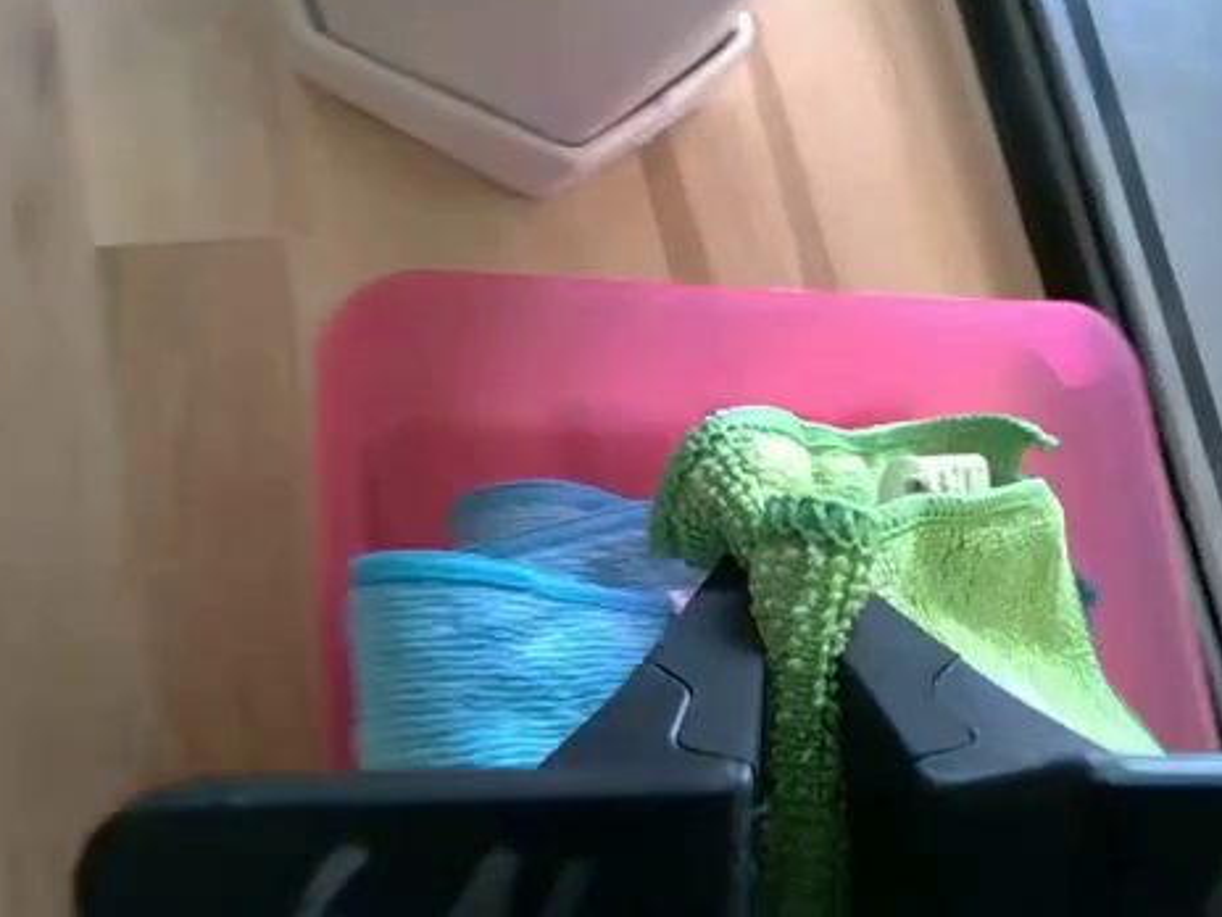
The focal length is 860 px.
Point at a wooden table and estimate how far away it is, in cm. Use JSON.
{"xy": [80, 364], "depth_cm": 17.9}
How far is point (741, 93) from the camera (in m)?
0.267
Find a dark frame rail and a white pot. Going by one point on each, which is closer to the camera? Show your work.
Dark frame rail: at (1073, 154), depth ≈ 29.4 cm
White pot: at (533, 46), depth ≈ 17.6 cm
Depths: 17.6 < 29.4
Answer: white pot
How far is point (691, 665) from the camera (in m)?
0.073
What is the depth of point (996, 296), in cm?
29.1
